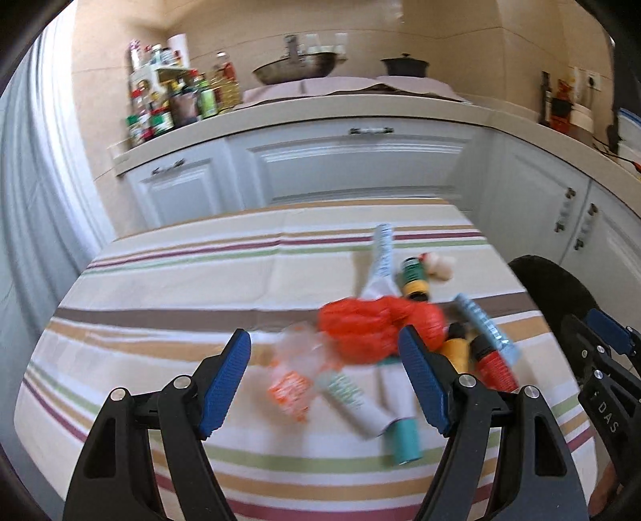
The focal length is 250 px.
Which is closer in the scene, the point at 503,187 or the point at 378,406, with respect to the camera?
the point at 378,406

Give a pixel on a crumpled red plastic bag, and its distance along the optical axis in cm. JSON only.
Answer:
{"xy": [369, 329], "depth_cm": 17.3}

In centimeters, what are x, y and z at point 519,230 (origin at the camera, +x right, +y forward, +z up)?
(57.8, 55.0, 11.3)

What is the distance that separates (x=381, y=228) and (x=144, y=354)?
0.295 meters

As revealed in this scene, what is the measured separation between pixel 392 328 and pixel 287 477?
0.133m

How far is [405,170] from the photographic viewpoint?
66.2cm

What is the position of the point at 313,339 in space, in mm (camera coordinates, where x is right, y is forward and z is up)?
(-8, 179, -53)

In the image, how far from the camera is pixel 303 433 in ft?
0.474

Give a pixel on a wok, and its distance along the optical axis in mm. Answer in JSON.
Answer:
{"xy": [297, 70], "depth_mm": 601}

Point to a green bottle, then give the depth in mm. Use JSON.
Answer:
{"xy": [415, 277], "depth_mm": 226}

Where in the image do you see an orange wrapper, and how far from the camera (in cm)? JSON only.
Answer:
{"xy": [289, 391], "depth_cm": 13.9}

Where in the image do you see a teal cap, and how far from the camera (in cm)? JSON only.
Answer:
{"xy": [405, 442], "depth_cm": 12.2}

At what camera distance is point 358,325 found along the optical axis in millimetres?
174

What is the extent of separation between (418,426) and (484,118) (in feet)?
2.634

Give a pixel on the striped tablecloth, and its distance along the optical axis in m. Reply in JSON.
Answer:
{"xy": [160, 281], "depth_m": 0.291}

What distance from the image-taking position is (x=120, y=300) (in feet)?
0.871

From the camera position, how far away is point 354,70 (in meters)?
0.858

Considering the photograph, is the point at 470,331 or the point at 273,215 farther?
the point at 273,215

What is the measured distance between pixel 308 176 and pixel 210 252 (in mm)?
427

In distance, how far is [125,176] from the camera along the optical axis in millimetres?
568

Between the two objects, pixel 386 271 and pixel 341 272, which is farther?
pixel 341 272

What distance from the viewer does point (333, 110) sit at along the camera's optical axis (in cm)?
53.3

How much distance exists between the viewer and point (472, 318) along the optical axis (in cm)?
18.9
